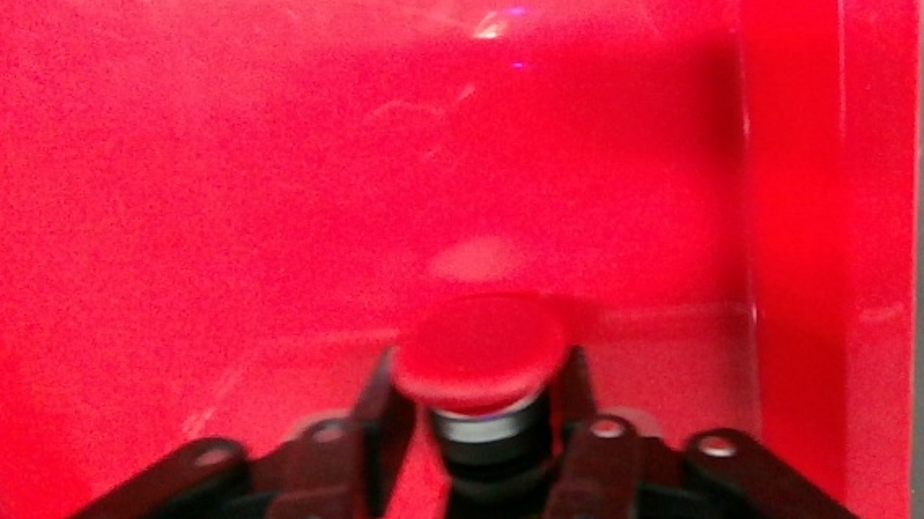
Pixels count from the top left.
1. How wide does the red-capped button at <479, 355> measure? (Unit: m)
Approximately 0.035m.
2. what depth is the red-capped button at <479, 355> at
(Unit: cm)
12.8cm or so.
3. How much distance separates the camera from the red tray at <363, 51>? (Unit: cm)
Somewhere near 14.7cm.
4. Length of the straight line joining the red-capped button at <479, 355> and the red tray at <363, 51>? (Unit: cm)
It comes to 7.4cm.
